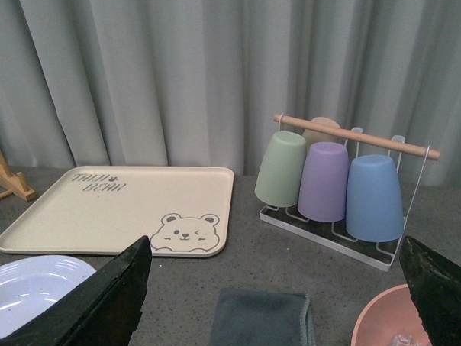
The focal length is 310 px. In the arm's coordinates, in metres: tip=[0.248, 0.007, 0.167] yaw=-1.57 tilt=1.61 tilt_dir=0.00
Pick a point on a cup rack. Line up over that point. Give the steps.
Cup rack: at (357, 132)
Going straight down, the gripper lands: below the image
Offset right in the image ~ 0.158 m
Offset up in the image ~ 0.353 m
Image right, in the arm's axes = (cos(yaw), sin(yaw)) = (cos(-1.57), sin(-1.57)) = (0.001, -1.000)
Image up, in the arm's axes = (-sin(yaw), cos(yaw)) = (1.000, 0.001)
Move = offset right * image right + offset up * image up = 0.158 * (0.001, -1.000) + 0.353 * (1.000, 0.001) = (0.353, -0.158) m
Target = tip + move = (0.248, 0.007) + (0.353, -0.158) = (0.601, -0.151) m
Distance to move = sqrt(0.353**2 + (-0.158)**2) = 0.387 m
Lined up to begin with (within 0.02 m)? 0.387 >= 0.02, so no
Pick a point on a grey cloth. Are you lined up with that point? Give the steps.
Grey cloth: at (263, 323)
Going straight down, the gripper lands: below the image
Offset right in the image ~ 0.009 m
Offset up in the image ~ 0.162 m
Image right, in the arm's axes = (cos(yaw), sin(yaw)) = (cos(-1.57), sin(-1.57)) = (0.001, -1.000)
Image up, in the arm's axes = (-sin(yaw), cos(yaw)) = (1.000, 0.001)
Move = offset right * image right + offset up * image up = 0.009 * (0.001, -1.000) + 0.162 * (1.000, 0.001) = (0.162, -0.009) m
Target = tip + move = (0.248, 0.007) + (0.162, -0.009) = (0.410, -0.002) m
Distance to move = sqrt(0.162**2 + (-0.009)**2) = 0.162 m
Lined up (within 0.02 m)? 0.162 >= 0.02, so no
